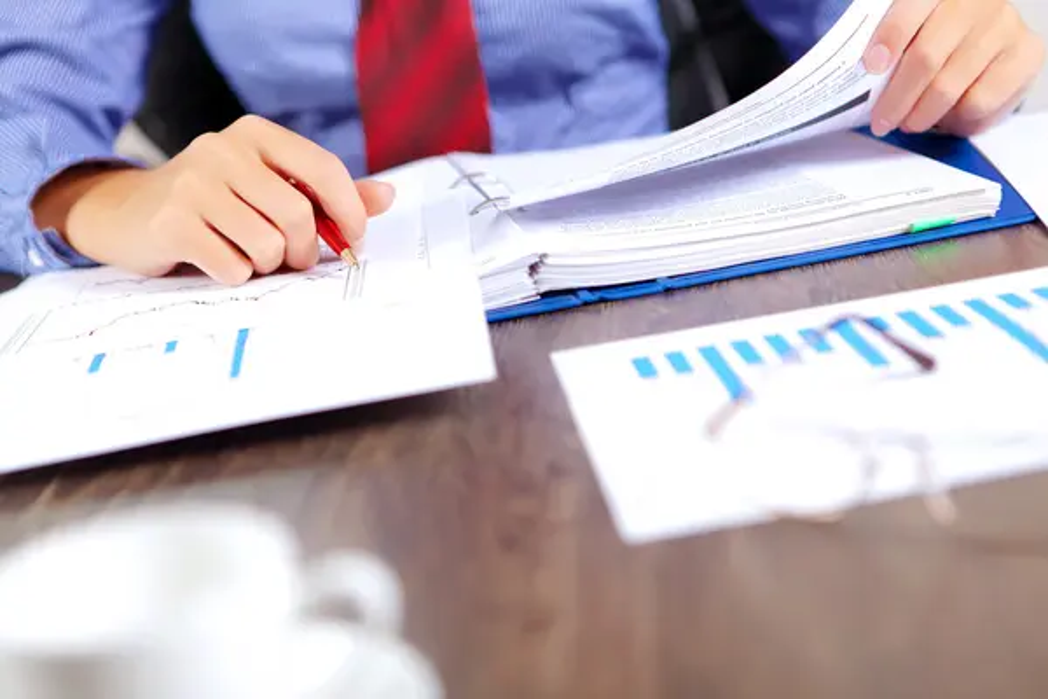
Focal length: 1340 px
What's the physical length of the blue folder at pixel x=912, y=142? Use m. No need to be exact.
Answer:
0.29 m
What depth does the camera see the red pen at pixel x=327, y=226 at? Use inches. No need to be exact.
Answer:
28 in
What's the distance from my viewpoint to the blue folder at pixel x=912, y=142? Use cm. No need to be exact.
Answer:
78 cm
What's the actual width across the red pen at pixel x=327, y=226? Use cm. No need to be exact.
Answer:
1 cm
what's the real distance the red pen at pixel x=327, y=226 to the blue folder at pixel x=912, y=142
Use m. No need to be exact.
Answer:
0.34 m
